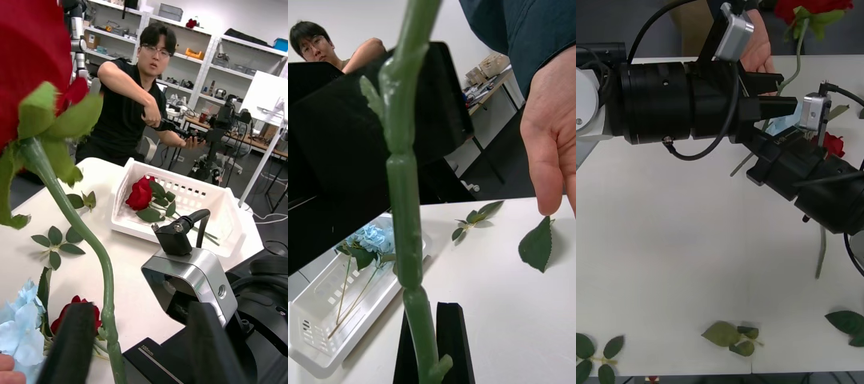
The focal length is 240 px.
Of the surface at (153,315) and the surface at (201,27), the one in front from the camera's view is the surface at (153,315).
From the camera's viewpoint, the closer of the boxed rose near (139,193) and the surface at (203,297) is the surface at (203,297).
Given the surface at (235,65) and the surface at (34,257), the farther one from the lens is the surface at (235,65).
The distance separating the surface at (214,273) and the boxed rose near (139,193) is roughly 59.1 cm.
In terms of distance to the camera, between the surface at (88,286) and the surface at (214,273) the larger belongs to the surface at (88,286).
